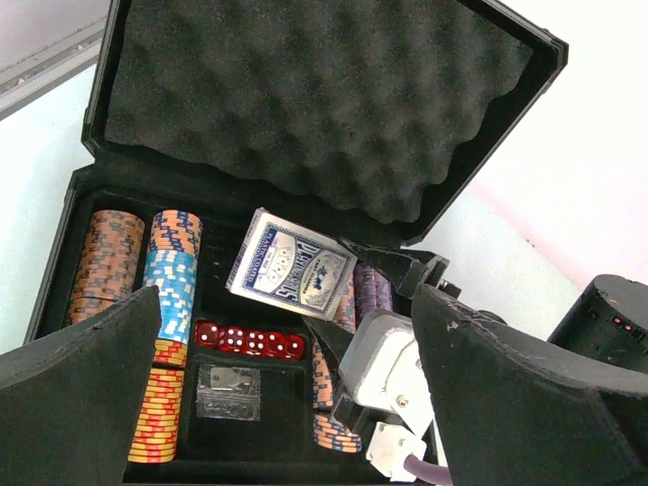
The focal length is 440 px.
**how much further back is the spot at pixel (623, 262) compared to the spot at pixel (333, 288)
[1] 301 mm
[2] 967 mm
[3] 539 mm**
1

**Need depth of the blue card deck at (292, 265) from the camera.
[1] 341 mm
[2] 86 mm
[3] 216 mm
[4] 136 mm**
1

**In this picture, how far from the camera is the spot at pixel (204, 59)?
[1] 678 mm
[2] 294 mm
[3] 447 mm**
2

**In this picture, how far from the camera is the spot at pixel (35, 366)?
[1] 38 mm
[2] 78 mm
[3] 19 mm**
2

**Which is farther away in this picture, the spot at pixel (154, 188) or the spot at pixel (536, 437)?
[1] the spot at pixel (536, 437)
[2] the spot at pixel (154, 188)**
2

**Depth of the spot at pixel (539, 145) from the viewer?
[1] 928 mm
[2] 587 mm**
2

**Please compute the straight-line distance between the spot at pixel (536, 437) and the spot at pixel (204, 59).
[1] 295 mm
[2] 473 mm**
1

